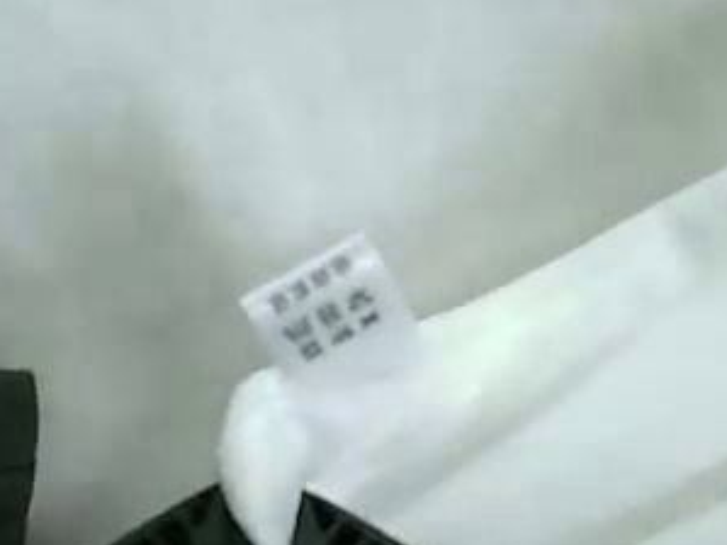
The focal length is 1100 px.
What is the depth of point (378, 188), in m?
0.129
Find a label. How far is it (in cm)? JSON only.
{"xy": [334, 322], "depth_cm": 13.4}
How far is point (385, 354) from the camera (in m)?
0.135
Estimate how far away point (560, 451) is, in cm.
14.4
